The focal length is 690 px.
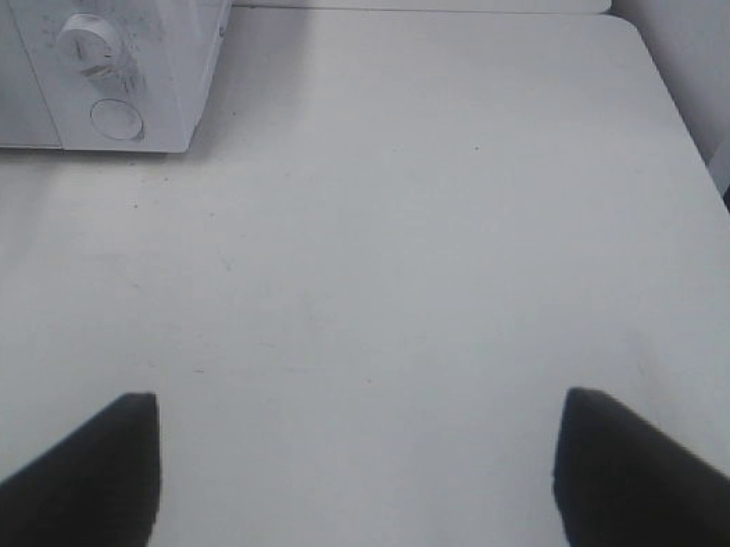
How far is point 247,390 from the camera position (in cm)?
40.1

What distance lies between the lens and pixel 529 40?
65.5cm

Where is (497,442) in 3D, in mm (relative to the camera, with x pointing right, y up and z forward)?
(73, -92, 383)

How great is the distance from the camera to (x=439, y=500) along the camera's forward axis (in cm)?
36.1

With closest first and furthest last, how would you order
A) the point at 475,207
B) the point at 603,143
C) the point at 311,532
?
the point at 311,532 → the point at 475,207 → the point at 603,143

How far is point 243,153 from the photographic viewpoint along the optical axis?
540mm

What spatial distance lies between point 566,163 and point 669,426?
22.7cm

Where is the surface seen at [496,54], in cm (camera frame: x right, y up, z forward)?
(12.1, 20.2, 64.0)

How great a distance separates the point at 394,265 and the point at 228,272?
0.111 metres

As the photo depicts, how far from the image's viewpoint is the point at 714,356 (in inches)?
16.75

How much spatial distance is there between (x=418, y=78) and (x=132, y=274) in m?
0.307

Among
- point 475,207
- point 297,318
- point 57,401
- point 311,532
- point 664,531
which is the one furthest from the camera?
point 475,207

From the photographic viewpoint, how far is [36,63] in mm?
455

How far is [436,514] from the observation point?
1.168 feet

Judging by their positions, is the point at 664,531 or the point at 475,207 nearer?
the point at 664,531

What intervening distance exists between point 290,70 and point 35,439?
37.6 cm

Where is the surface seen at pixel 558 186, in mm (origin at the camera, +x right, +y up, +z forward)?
(146, 65, 523)

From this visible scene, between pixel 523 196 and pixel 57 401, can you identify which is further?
pixel 523 196

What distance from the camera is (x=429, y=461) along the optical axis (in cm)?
37.4

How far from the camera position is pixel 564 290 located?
45.5 cm

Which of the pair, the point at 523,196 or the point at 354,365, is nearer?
the point at 354,365

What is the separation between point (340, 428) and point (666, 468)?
306 mm

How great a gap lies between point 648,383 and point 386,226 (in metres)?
0.196
